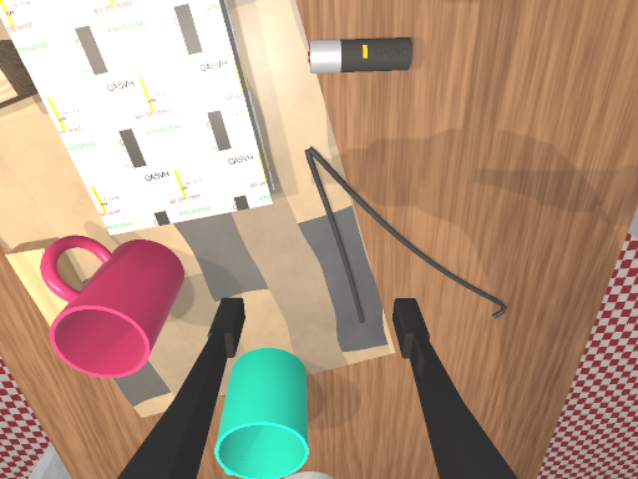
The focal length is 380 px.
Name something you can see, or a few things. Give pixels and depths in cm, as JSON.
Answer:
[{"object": "book", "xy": [147, 105], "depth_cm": 25.8}, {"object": "mug", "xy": [120, 290], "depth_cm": 27.7}, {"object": "battery", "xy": [360, 55], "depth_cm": 26.1}, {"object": "block", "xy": [31, 276], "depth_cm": 33.0}]

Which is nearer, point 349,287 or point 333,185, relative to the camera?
point 333,185

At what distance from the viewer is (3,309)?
0.369 m

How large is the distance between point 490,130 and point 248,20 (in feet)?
0.666

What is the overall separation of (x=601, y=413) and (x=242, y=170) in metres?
2.338

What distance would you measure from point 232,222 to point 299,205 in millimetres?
61

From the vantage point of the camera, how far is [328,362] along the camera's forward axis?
42.0 cm

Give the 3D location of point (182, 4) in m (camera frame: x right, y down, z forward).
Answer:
(-0.083, -0.142, 0.233)

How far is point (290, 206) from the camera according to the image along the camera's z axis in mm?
333

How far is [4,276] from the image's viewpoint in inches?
13.87

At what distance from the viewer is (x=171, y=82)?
0.253m

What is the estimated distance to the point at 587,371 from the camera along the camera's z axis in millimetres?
1740

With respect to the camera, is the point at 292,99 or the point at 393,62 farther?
the point at 292,99

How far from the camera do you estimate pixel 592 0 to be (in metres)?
0.271

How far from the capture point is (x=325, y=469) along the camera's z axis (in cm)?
51.2

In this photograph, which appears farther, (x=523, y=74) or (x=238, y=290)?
(x=238, y=290)

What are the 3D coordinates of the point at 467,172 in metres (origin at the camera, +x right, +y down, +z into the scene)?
(0.127, -0.057, 0.326)

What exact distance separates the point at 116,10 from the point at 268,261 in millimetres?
216
